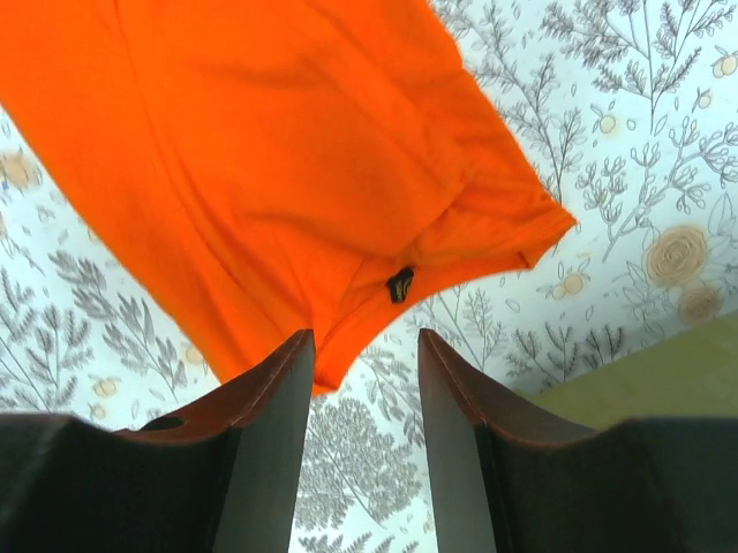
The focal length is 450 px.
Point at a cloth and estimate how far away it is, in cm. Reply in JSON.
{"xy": [268, 156], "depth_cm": 23.6}
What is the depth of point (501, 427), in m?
0.070
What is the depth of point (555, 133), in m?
0.247
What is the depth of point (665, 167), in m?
0.258
